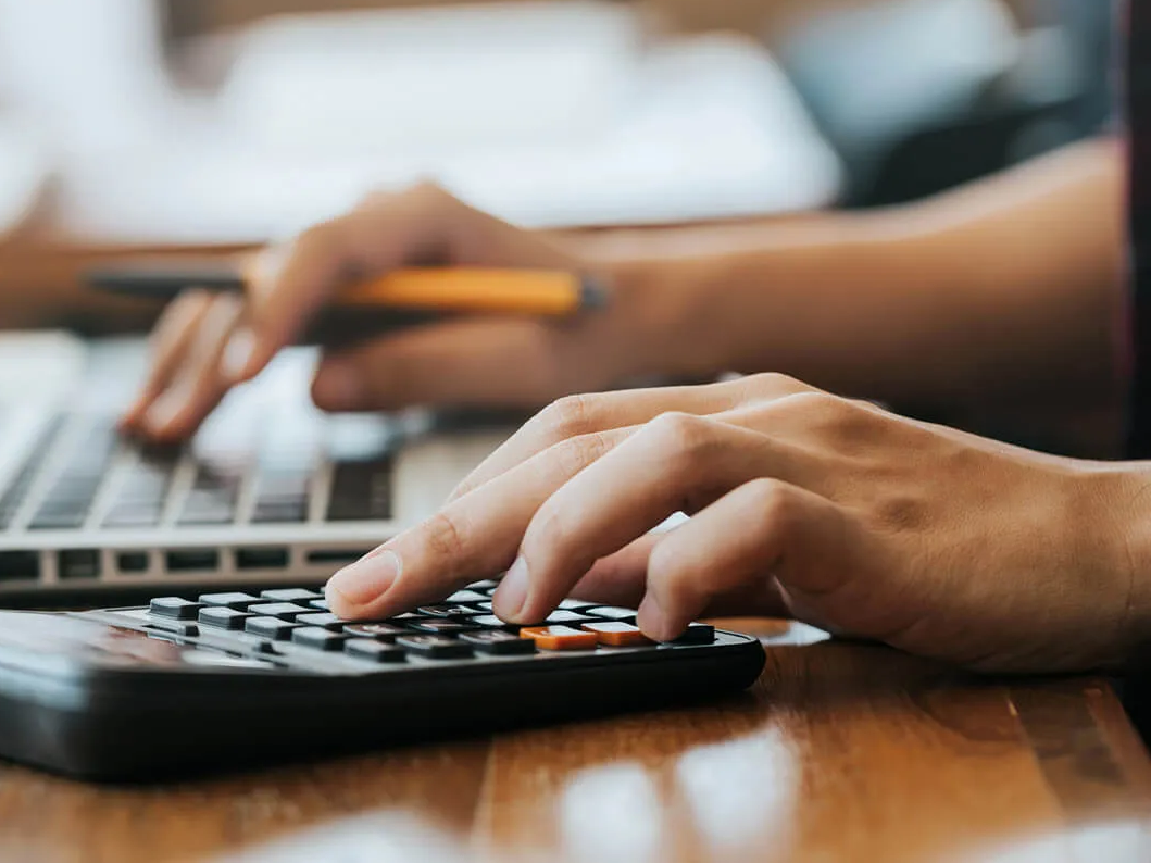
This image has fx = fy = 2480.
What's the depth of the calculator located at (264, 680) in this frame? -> about 0.465 m
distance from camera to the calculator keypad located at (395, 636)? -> about 0.489 m
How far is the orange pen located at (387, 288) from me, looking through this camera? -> about 0.720 m
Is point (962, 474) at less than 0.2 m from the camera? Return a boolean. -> false
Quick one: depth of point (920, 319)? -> about 0.765 m
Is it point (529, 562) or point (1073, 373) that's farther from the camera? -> point (1073, 373)
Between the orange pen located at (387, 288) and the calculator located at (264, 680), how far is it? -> about 0.268 m
